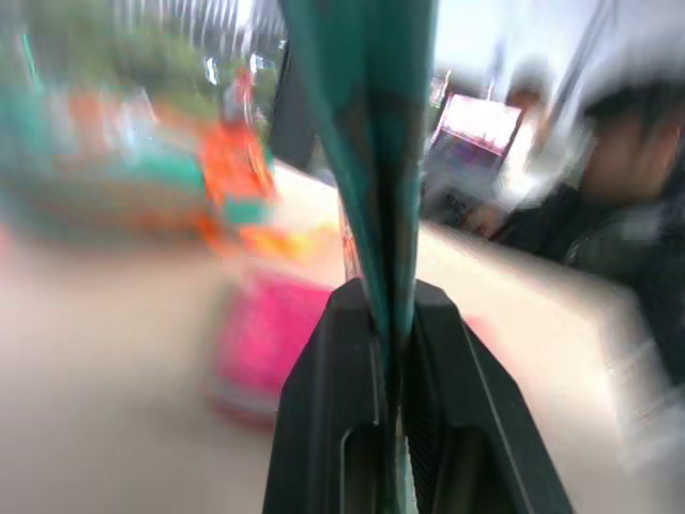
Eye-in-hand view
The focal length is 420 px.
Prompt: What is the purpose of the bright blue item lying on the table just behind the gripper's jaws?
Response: The item on the table behind the jaws is bright pink rather than blue, and its purpose is not clear from the photo.

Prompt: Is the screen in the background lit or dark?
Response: It is lit.

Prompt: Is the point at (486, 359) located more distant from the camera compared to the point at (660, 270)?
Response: no

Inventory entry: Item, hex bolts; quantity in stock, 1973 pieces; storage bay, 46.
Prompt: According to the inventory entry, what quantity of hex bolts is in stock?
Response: The inventory entry lists 1973 pieces of hex bolts in stock.

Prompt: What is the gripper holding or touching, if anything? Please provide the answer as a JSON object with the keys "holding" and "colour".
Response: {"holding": "a long, thin piece of material", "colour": "green"}

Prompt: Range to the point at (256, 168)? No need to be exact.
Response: 36 cm

